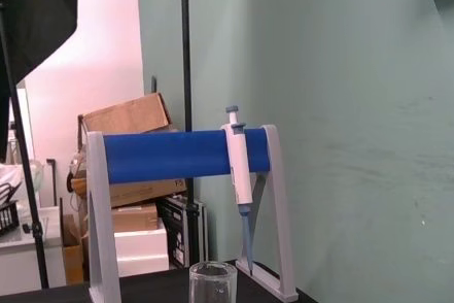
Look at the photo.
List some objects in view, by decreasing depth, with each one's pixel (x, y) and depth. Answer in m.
1. cardboard box: [72, 249]; 2.142 m
2. cardboard box: [132, 217]; 1.801 m
3. cardboard box: [141, 265]; 1.770 m
4. white and blue pipette: [235, 134]; 0.598 m

